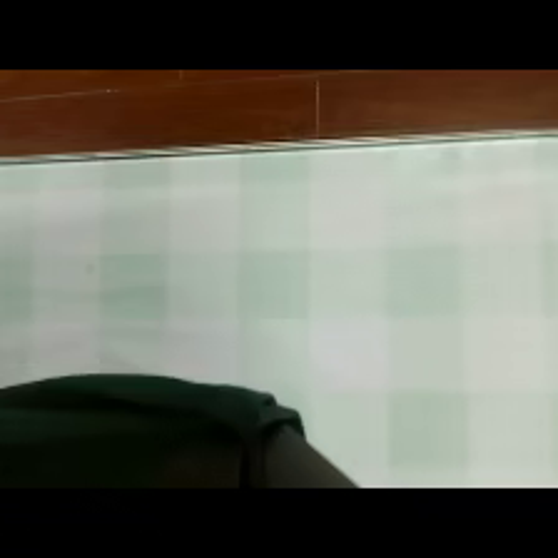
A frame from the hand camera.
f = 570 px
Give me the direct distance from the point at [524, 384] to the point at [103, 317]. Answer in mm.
Just about 232 mm.

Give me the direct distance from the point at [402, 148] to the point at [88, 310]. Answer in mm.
Just about 203 mm.

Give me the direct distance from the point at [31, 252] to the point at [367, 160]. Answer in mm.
Just about 205 mm.

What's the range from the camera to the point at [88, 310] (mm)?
It's about 333 mm away.

